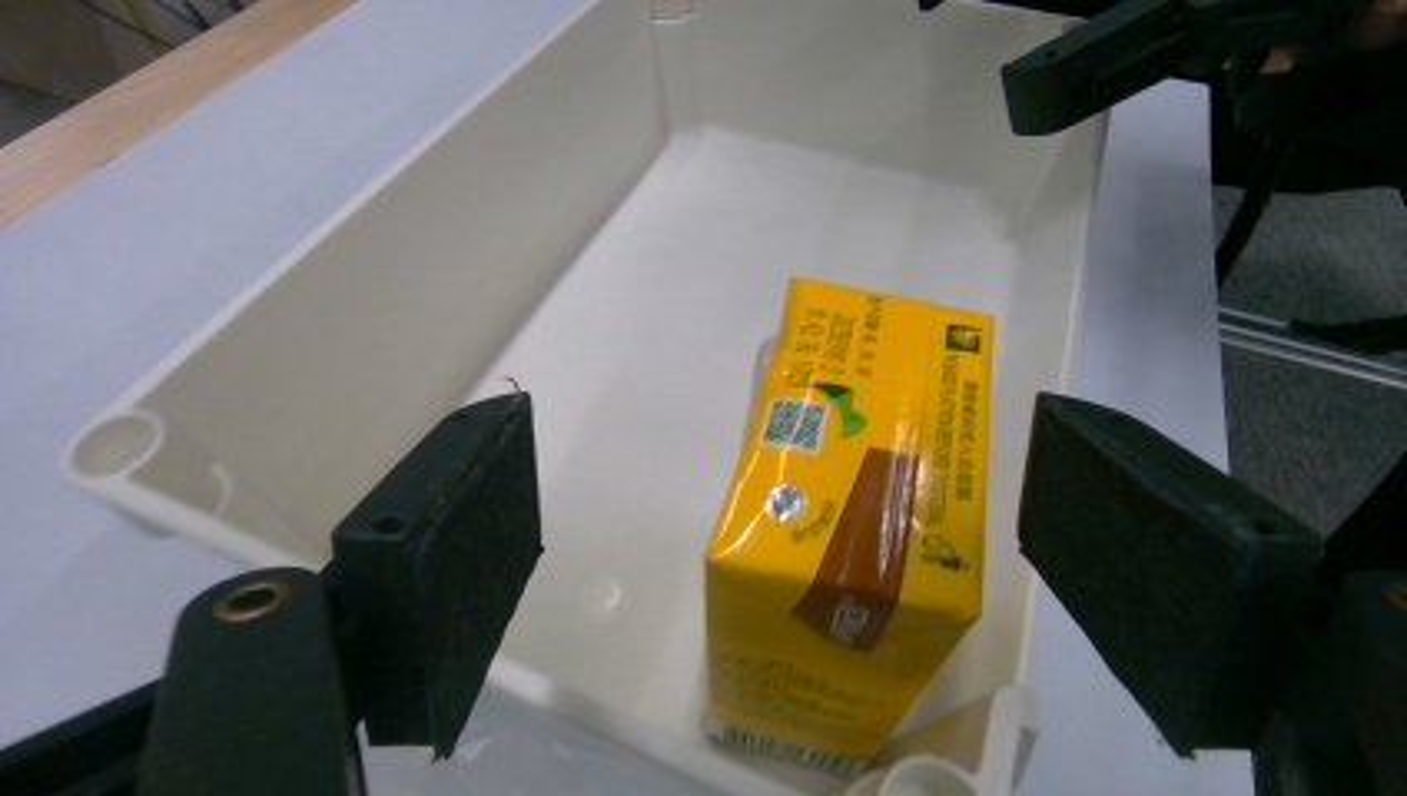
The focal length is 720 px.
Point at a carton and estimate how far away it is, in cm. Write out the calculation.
Location: (854, 512)
Opposite edges: (724, 509), (979, 554)
Apparent span = √((979 - 724)² + (554 - 509)²) = 259 px
Actual span ≈ 3.9 cm
Distance from the camera = focal length · actual span / apparent span = 720 · 3.9 / 259 = 10.8 cm
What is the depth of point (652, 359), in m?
0.27
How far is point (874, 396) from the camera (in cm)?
12.7
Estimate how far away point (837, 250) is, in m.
0.31
